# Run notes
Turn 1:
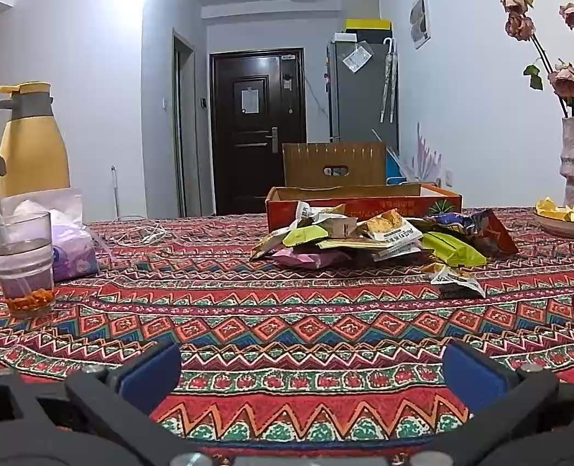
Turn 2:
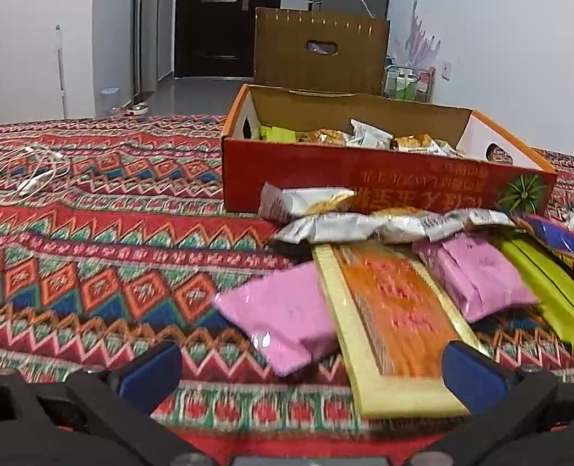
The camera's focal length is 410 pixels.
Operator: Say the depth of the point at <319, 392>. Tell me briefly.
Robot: Maybe 0.21 m.
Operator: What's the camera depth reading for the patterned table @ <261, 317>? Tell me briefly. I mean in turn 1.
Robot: Somewhere near 0.37 m.
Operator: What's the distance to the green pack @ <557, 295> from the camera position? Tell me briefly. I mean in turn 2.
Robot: Estimated at 0.25 m.
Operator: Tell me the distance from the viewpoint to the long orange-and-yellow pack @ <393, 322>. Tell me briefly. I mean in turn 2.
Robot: Roughly 0.22 m from the viewpoint.
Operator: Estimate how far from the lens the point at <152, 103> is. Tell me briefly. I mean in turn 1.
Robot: Around 3.08 m.
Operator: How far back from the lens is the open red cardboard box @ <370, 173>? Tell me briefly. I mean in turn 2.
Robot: 0.34 m from the camera.
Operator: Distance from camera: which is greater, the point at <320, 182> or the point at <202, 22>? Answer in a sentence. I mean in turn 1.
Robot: The point at <202, 22> is deeper.
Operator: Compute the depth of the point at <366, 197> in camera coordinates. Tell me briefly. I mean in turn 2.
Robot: 0.35 m, roughly.
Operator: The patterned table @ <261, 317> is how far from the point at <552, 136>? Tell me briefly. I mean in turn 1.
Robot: Estimated: 1.17 m.
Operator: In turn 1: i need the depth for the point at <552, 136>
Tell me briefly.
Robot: 1.08 m.
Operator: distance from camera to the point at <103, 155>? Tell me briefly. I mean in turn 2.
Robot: Estimated at 0.45 m.
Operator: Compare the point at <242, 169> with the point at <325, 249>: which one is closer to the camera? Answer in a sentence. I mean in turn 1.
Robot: It's the point at <325, 249>.
